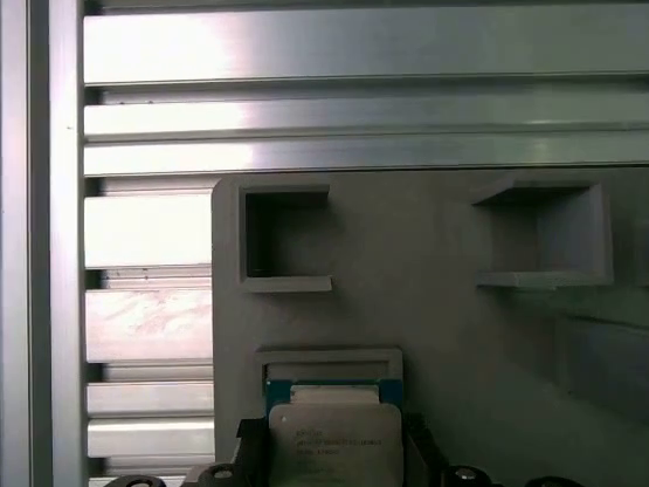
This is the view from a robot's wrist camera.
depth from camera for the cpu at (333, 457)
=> 14.5 cm.
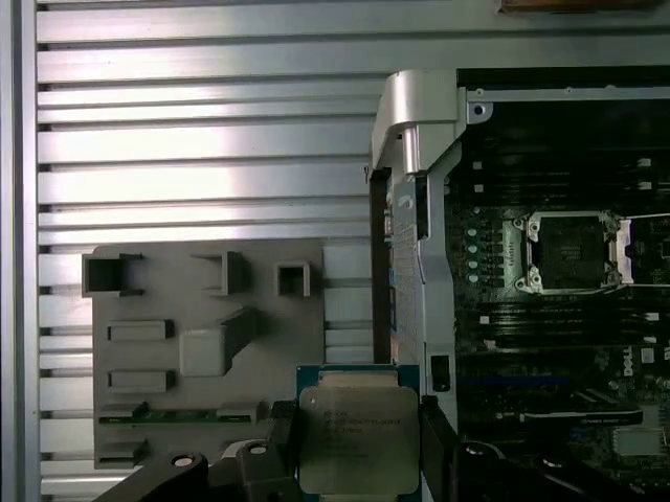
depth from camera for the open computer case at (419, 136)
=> 23.0 cm.
